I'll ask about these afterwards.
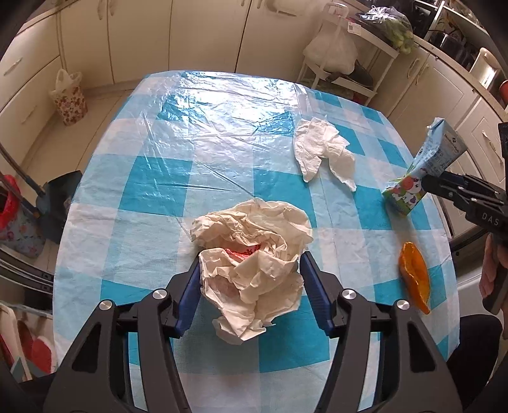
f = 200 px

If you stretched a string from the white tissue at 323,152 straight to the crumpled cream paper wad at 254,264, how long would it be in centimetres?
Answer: ~15.4 cm
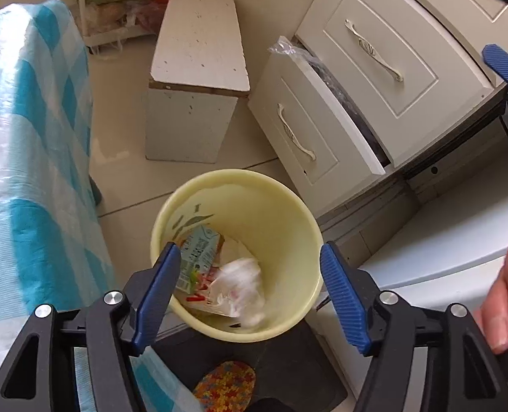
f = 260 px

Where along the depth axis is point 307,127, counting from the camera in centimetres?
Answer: ~46.8 cm
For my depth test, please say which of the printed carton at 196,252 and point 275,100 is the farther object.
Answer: point 275,100
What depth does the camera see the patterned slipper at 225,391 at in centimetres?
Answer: ~38.6 cm
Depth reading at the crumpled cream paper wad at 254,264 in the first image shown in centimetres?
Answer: ~10.1 cm
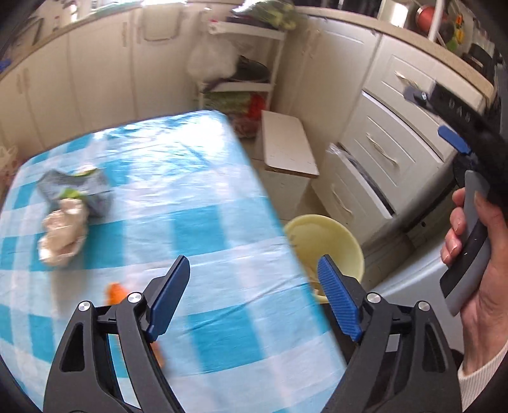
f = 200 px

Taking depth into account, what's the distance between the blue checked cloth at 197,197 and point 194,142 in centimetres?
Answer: ~10.7 cm
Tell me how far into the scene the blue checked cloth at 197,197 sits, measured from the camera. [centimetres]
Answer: ~22.3 cm
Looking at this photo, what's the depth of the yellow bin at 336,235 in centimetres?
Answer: ~47.8 cm
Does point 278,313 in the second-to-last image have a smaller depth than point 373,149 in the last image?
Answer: yep
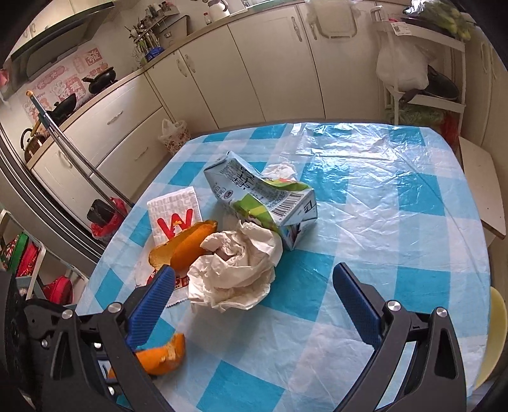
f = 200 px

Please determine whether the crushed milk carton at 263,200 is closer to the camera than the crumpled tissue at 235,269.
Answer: nope
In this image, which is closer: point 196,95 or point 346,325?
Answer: point 346,325
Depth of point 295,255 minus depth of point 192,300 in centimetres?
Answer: ~3.8 cm
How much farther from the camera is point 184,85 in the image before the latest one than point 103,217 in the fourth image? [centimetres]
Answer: 15.0 cm
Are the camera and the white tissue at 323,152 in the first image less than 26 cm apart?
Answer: yep
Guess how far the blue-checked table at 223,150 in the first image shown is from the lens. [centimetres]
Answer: ~18.2 cm
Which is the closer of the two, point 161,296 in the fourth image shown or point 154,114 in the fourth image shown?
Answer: point 161,296 in the fourth image shown
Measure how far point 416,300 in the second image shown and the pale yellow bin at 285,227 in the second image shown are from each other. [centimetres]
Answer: ~22.0 cm
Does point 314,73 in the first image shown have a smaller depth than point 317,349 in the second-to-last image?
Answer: nope
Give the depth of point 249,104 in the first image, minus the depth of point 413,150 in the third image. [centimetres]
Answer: -13.5 cm
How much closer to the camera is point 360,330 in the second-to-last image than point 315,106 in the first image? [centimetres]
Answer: 21.2 cm
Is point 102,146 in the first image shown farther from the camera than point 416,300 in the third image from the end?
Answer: nope
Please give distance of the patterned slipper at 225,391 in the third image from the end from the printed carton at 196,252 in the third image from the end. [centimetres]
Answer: ~27.1 cm
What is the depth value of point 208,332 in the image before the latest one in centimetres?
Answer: ~13.8 cm
